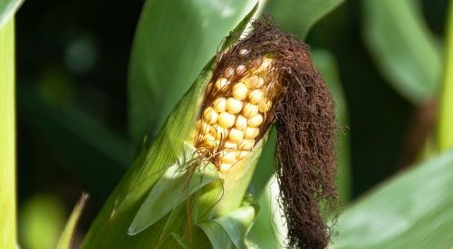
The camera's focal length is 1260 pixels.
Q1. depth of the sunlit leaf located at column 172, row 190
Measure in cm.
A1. Roughly 81.5 centimeters from the viewpoint.

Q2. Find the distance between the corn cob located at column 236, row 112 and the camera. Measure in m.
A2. The depth is 0.799 meters.

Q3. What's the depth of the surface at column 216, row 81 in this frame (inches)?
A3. Somewhere near 31.9 inches.

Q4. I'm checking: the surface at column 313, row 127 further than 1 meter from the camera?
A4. no

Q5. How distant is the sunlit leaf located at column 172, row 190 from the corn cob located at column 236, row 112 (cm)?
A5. Straight line: 6.7 centimeters.

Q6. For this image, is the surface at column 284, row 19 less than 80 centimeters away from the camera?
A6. no

